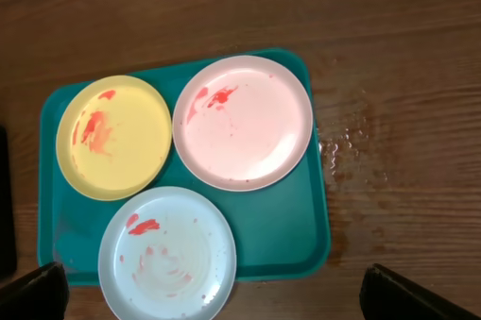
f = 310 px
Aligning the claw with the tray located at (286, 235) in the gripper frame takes 93 mm right and 171 mm down.
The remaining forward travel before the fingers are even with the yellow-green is 366 mm.
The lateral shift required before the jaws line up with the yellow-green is 151 mm left.
